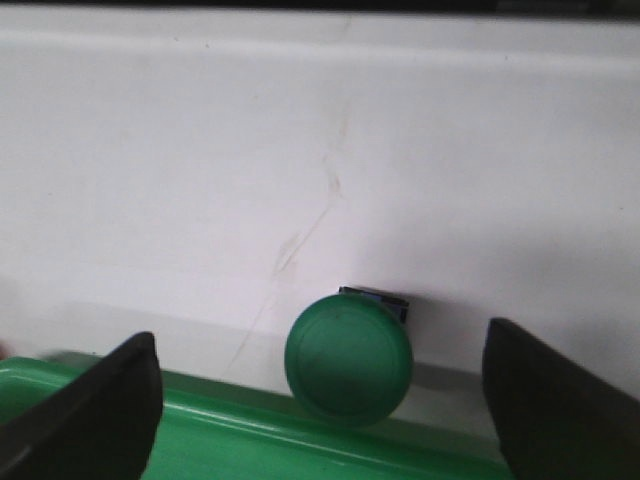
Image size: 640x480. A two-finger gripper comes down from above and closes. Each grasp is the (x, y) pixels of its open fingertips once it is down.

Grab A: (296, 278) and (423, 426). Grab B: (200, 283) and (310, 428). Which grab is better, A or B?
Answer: A

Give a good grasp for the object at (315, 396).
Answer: [[297, 287], [420, 416]]

